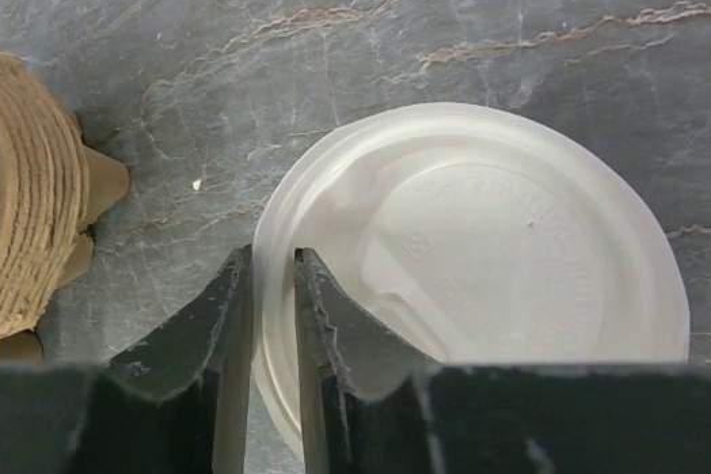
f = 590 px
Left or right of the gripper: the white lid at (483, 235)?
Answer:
right
